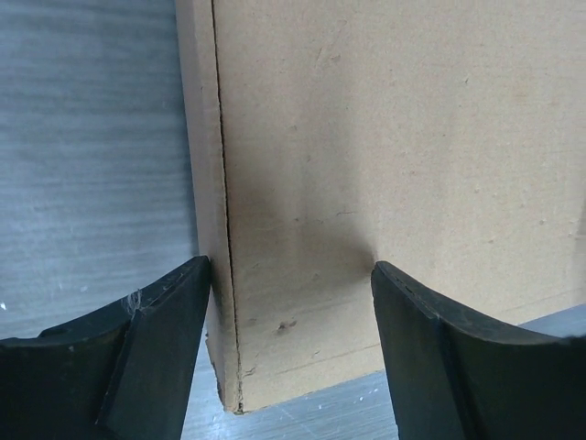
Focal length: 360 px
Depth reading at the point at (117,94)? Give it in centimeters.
roughly 17 centimetres
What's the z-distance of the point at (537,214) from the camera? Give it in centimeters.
roughly 19 centimetres
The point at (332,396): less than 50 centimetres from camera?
yes
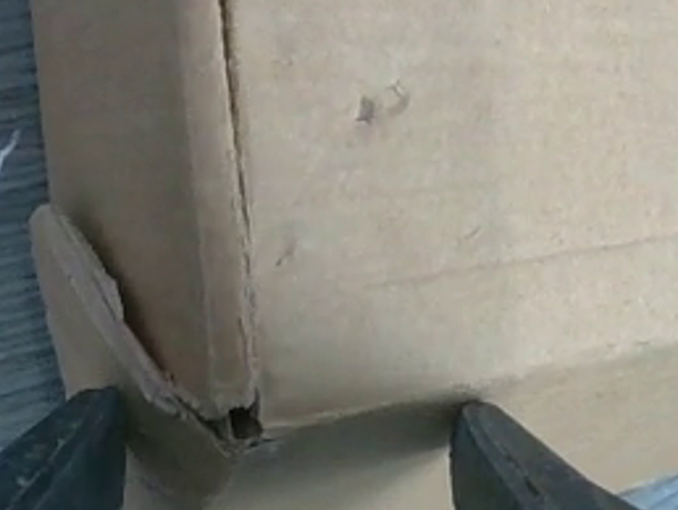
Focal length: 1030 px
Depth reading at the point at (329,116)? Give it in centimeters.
roughly 13 centimetres
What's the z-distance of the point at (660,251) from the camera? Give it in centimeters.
roughly 16 centimetres
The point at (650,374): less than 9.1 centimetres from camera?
no
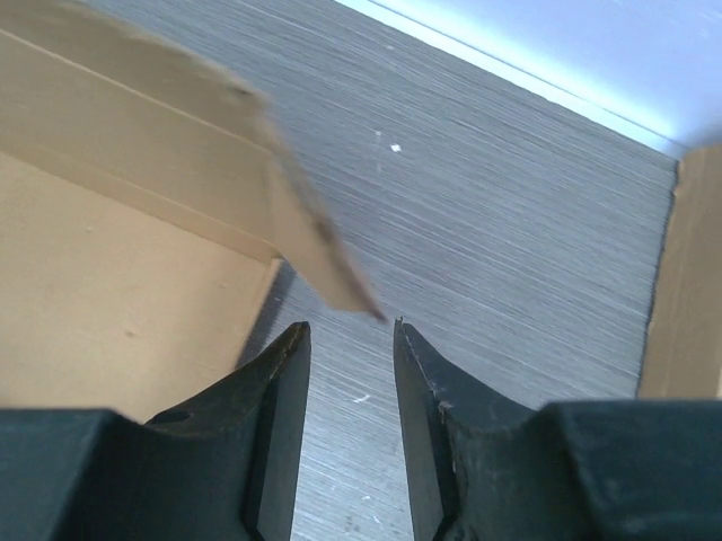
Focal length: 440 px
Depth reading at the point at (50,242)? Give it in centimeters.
roughly 35 centimetres
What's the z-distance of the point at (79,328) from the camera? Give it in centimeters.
roughly 34 centimetres
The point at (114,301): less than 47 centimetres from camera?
yes
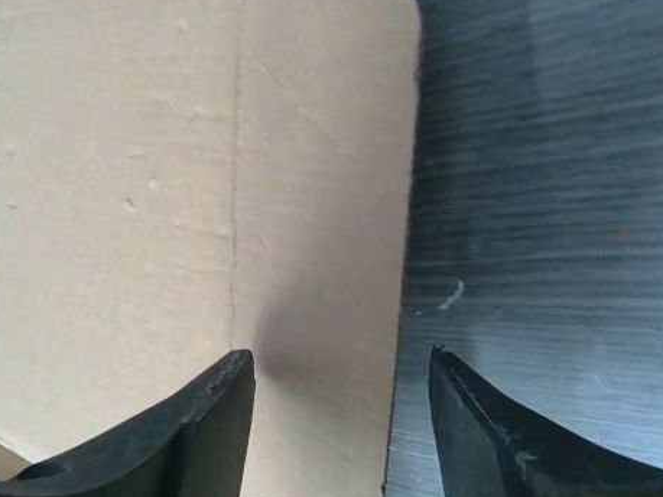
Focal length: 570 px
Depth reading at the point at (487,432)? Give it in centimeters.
roughly 9 centimetres
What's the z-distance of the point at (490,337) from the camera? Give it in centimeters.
roughly 16 centimetres
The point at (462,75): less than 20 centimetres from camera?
yes
